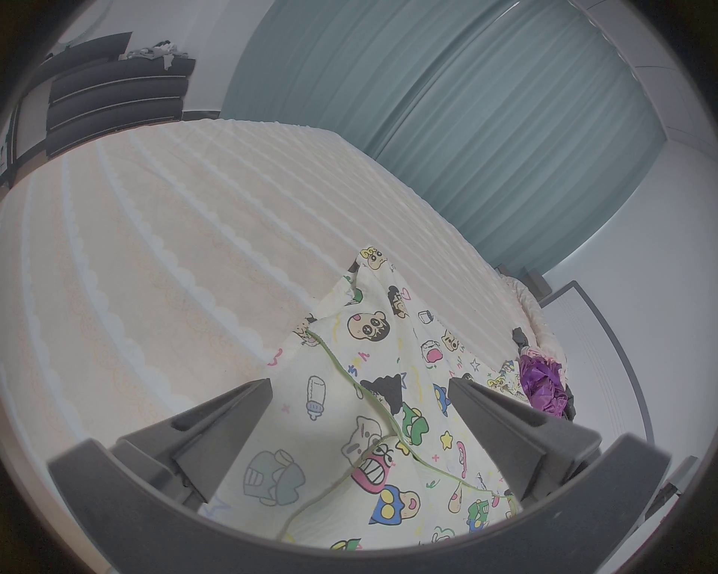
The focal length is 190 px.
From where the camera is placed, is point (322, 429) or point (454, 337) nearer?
point (322, 429)

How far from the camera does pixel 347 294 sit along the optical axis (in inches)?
9.67

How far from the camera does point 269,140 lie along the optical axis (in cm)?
42.9

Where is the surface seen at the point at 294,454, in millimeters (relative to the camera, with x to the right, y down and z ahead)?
(-47, 126, 113)

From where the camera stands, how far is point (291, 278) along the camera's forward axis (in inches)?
8.45

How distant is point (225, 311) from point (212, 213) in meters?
0.140

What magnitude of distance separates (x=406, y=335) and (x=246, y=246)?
0.752 feet

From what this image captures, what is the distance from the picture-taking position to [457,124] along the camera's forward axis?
0.940 meters

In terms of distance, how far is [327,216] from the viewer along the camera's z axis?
1.108ft

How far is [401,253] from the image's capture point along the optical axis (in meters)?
0.415

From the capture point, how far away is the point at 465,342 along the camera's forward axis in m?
0.351

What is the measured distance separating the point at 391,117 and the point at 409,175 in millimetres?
424

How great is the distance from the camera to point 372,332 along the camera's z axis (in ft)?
0.724

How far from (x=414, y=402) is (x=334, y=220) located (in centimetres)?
31.3

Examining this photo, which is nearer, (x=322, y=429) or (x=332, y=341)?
(x=322, y=429)

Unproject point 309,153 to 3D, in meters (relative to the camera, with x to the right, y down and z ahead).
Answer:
(-0.148, -0.407, 0.508)

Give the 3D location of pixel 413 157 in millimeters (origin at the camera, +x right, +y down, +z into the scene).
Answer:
(384, -888, 1157)

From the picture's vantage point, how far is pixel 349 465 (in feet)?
0.412

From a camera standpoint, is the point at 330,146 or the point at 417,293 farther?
the point at 330,146

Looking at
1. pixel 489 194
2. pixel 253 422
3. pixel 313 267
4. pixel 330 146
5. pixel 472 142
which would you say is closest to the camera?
pixel 253 422

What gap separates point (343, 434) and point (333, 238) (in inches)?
10.44

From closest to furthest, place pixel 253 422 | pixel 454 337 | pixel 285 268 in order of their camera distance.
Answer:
pixel 253 422 < pixel 285 268 < pixel 454 337

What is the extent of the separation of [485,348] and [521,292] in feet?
3.325
